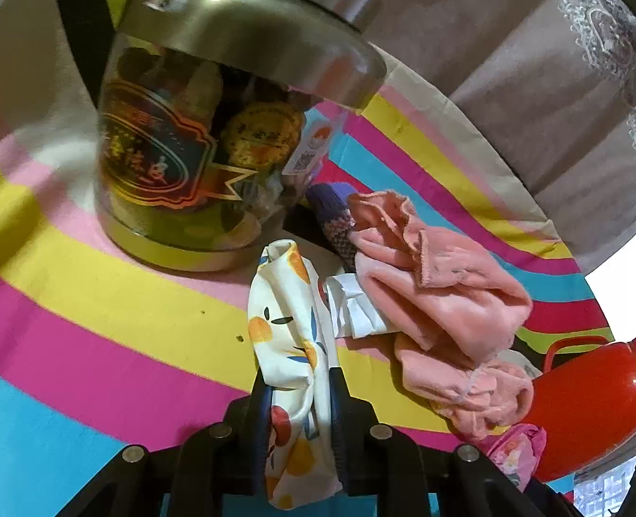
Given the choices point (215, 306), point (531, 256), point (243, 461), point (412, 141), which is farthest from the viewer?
point (531, 256)

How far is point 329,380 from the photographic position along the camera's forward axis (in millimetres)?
100

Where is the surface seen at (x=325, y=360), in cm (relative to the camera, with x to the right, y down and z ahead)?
(0.3, 3.7, 10.3)

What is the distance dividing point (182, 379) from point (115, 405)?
3.4 centimetres

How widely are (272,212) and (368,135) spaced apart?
11.59 inches

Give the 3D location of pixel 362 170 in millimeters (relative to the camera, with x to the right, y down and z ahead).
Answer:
(58, -114, 366)

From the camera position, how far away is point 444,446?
6.55 inches

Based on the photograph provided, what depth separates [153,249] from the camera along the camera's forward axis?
0.130 m

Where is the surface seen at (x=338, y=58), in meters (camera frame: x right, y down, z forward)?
(0.009, -0.073, 0.089)

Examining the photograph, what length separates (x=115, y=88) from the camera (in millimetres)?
82

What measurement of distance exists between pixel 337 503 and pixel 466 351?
112 mm

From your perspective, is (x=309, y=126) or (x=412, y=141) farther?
(x=412, y=141)

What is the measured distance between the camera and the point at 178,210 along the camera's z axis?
4.57 inches

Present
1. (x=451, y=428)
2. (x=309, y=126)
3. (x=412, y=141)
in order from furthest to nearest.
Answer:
(x=412, y=141) → (x=451, y=428) → (x=309, y=126)

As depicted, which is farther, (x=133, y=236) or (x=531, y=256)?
(x=531, y=256)

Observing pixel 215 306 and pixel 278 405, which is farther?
pixel 215 306

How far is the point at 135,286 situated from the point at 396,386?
169mm

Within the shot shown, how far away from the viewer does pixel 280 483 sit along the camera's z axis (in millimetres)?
86

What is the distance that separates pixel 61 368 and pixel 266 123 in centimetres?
13.0

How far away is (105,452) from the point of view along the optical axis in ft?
0.242

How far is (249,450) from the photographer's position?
66mm

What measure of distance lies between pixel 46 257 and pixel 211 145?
107 millimetres

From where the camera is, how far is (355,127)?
0.372m
